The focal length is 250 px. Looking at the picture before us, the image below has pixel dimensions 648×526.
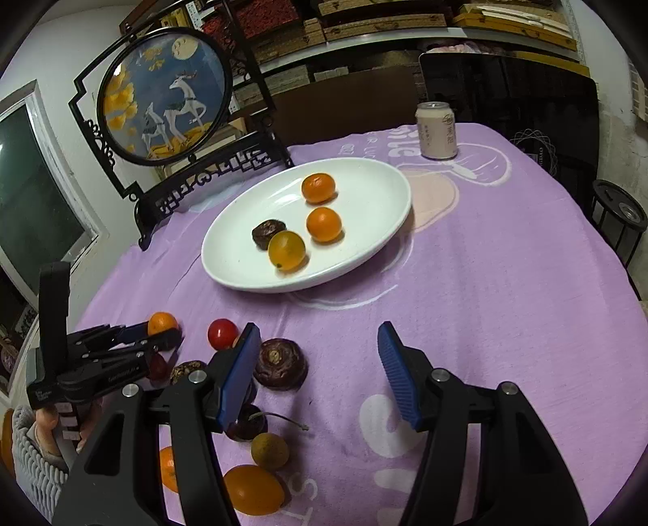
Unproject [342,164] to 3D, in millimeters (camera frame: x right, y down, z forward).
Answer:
(33, -149, 349)

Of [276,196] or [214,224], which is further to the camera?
[276,196]

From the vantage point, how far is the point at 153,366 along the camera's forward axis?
188 millimetres

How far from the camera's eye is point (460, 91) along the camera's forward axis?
1.89 m

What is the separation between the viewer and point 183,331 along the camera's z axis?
0.24 m

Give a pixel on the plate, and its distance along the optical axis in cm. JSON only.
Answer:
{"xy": [364, 182], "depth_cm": 32.1}

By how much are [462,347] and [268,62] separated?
1236mm

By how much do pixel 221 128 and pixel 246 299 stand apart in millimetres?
1177

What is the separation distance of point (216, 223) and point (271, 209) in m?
0.08

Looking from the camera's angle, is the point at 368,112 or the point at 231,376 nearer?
the point at 231,376

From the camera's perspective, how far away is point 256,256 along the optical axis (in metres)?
0.28

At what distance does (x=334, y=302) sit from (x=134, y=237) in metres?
1.45

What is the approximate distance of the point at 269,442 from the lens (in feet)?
0.40

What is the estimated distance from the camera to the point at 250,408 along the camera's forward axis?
0.14m

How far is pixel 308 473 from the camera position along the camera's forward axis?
11.5 centimetres

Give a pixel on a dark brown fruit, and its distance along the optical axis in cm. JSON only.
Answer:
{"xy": [280, 364], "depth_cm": 16.2}

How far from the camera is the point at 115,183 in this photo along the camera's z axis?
1.330ft

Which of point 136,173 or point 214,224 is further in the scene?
point 136,173

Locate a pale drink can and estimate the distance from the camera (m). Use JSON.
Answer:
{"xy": [436, 130], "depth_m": 0.310}

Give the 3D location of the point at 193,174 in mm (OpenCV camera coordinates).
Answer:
(-278, -196, 471)
